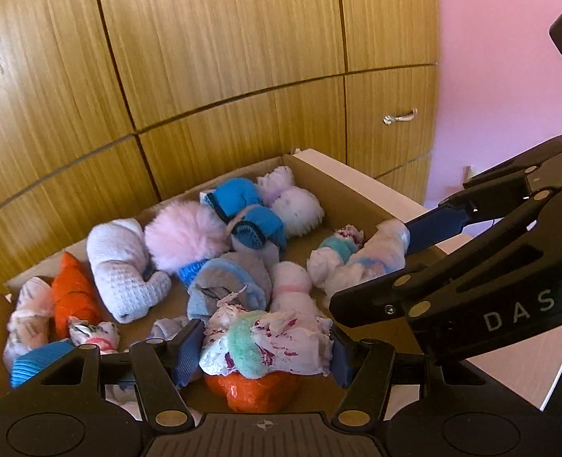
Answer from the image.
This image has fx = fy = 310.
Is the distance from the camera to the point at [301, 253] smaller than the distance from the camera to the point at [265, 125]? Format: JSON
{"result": true}
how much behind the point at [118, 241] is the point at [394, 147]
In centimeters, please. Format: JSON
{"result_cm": 36.4}
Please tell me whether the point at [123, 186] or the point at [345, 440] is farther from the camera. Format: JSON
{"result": "point at [123, 186]"}
